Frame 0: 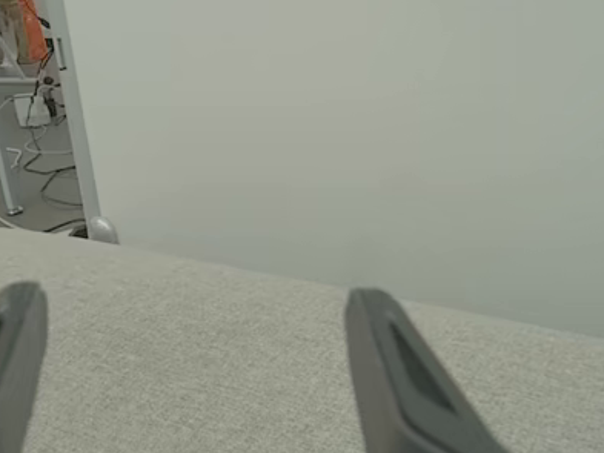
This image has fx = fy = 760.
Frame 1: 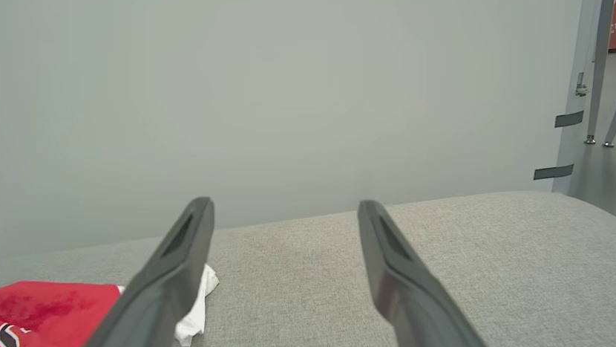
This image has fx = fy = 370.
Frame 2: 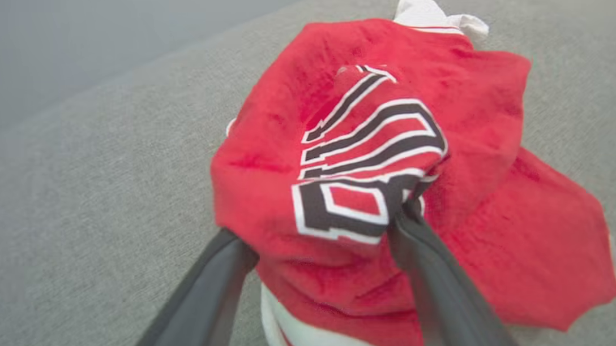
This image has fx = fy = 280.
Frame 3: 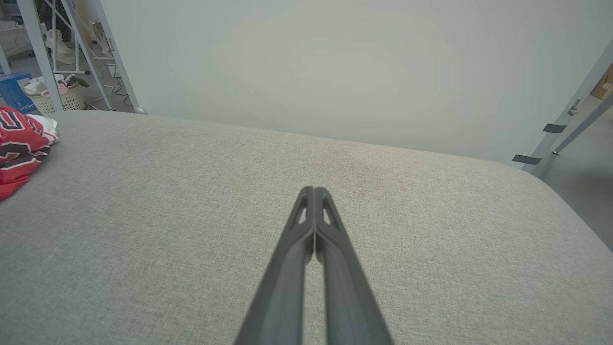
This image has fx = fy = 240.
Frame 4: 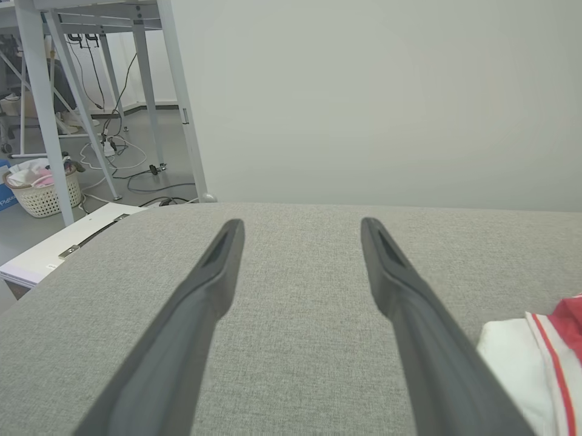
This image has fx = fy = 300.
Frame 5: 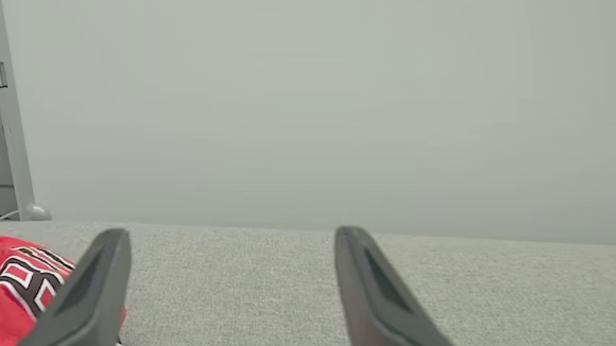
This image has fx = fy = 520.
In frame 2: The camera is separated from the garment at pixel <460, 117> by 15.2 centimeters.
